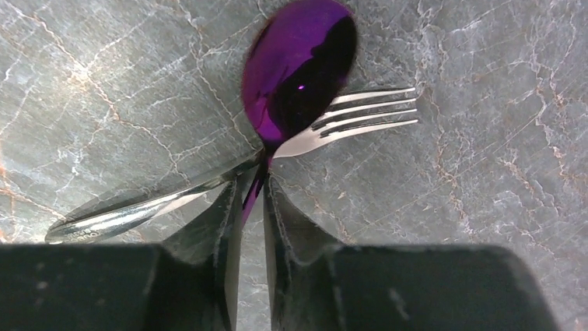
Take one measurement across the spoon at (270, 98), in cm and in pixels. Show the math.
Actual size ≈ 3.1 cm
Opposite edges: (242, 77), (308, 126)
Apparent size = sqrt((308 - 242)^2 + (126 - 77)^2) = 82 px
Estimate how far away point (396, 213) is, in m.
0.19
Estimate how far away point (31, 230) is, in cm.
14.5
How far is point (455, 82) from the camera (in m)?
0.14
